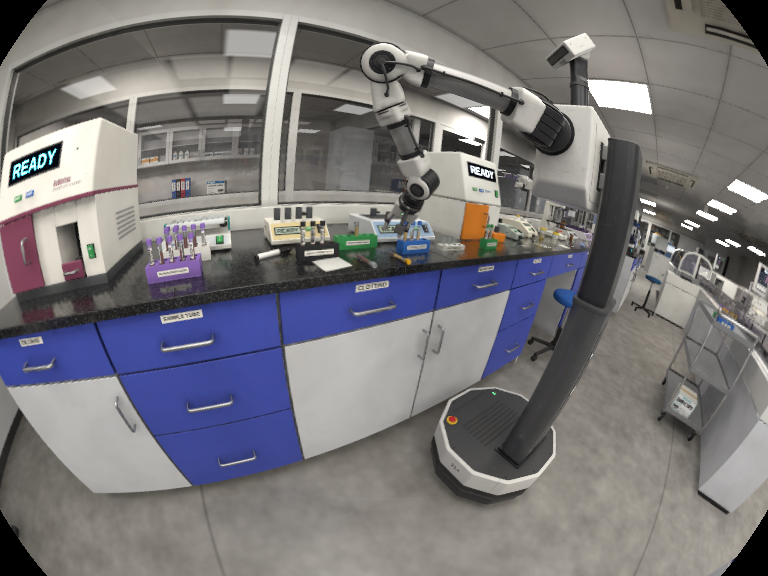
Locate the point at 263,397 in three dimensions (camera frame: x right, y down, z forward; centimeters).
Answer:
(-36.4, 33.1, 70.5)

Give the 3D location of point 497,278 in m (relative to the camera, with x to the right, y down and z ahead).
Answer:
(0.517, -0.043, 1.144)

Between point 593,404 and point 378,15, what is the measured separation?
2852mm

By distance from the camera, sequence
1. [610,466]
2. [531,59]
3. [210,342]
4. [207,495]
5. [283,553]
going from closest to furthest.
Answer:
1. [210,342]
2. [283,553]
3. [207,495]
4. [610,466]
5. [531,59]

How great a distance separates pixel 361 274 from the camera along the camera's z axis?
71.6cm

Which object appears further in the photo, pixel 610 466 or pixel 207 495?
pixel 610 466

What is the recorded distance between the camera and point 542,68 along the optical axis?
1359mm

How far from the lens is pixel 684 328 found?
243.6 centimetres

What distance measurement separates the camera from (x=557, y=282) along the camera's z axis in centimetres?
213.5

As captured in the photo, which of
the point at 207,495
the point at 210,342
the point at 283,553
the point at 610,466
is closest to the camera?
the point at 210,342

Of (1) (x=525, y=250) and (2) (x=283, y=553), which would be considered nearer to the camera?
(2) (x=283, y=553)

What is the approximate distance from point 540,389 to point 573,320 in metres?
0.257

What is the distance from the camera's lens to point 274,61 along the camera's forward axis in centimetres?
86.2

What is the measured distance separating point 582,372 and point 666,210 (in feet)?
31.112

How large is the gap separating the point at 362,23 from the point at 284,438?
2.021 m

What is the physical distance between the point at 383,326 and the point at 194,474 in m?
0.931

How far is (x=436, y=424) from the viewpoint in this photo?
1283 mm

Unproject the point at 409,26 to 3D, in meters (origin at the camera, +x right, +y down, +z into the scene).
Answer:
(0.157, -1.607, 1.077)

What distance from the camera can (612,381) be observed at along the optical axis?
1555 millimetres

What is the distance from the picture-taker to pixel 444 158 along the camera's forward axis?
4.113 ft

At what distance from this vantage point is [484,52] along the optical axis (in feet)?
4.588

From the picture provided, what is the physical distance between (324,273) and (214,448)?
2.352 feet

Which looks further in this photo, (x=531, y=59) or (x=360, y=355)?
(x=531, y=59)
